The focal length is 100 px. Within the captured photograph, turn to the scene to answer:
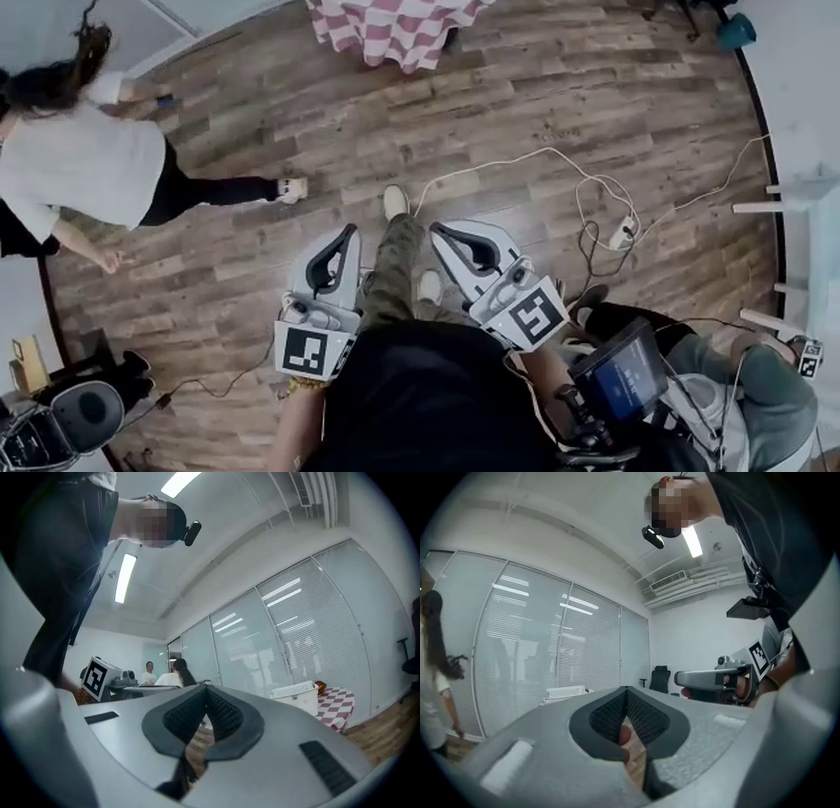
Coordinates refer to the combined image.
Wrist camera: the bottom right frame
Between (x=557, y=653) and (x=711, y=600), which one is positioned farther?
(x=711, y=600)

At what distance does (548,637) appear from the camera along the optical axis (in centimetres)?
109.3

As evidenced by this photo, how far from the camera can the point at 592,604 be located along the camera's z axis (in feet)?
5.411

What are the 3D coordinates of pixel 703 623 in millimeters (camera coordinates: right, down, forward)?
(1893, -404, 2151)

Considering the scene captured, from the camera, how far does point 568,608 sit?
132.3 cm

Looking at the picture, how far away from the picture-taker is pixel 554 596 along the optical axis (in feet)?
3.889

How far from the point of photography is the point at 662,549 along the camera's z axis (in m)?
1.723

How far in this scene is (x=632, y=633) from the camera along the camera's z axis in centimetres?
233.0

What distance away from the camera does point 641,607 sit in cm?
280.8

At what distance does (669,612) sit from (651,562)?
1.486m

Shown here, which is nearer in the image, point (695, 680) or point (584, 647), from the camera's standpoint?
point (695, 680)

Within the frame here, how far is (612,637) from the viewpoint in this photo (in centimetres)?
188.4

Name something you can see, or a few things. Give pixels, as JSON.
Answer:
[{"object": "basket", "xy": [565, 694]}]

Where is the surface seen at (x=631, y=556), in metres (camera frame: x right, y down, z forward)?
(0.073, -1.901, 1.880)

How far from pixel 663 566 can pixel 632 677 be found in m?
2.527

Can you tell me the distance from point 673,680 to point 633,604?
2.288m

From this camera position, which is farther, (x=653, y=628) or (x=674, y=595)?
(x=653, y=628)

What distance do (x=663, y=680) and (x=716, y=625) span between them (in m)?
1.898
